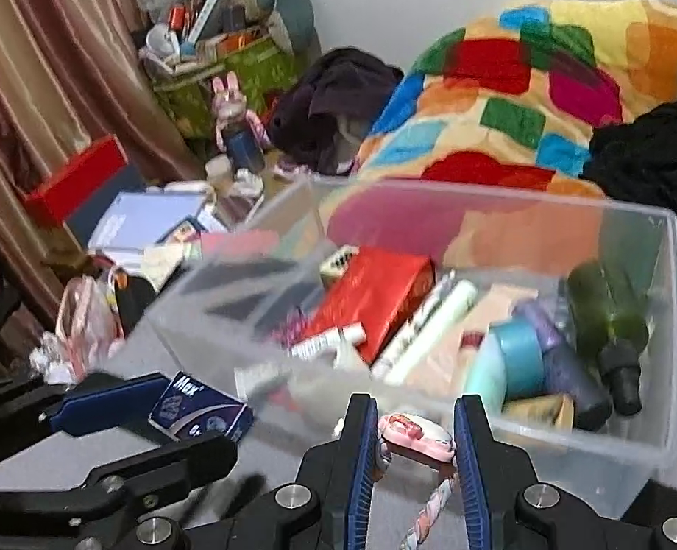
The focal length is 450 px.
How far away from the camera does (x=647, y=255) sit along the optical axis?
0.726ft

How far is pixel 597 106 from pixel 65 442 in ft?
2.771

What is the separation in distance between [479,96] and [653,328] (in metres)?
0.599

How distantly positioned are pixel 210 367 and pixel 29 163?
1.747m

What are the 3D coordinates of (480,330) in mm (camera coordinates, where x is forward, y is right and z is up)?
(254, 82, -32)

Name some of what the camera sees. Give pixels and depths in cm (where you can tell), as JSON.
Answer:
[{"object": "clear plastic bin", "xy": [661, 325]}, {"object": "small blue box", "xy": [201, 410], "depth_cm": 16.9}, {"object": "colourful patchwork blanket", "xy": [602, 104], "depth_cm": 64.5}]

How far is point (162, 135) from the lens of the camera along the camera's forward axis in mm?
1824

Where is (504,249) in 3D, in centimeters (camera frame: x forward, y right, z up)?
(27.6, 10.5, 1.7)

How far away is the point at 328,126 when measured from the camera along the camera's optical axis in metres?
1.002

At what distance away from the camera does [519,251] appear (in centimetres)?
27.1

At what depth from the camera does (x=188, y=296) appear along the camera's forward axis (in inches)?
10.19

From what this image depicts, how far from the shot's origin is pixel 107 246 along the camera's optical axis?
885 mm

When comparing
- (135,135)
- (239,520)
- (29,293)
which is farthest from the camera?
(135,135)

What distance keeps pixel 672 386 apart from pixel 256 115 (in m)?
1.257

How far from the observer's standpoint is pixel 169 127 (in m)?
1.852

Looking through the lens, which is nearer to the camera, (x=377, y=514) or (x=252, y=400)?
(x=377, y=514)

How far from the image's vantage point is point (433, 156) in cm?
60.8

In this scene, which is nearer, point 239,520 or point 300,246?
point 239,520
